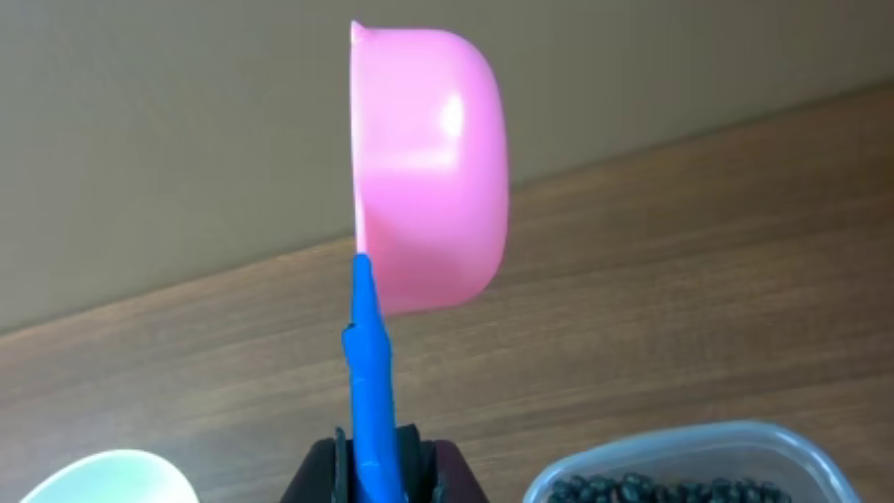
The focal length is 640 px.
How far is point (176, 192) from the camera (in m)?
0.581
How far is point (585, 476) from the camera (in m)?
0.347
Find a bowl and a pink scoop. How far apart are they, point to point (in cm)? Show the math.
Bowl: at (737, 448), depth: about 33.7 cm
Pink scoop: at (429, 131), depth: about 12.8 cm
Offset across the image: about 22.1 cm
Depth offset = 33.7 - 12.8 = 20.9 cm
Distance = sqrt(offset across the image^2 + depth offset^2) = sqrt(22.1^2 + 20.9^2) = 30.4 cm
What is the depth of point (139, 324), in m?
0.637
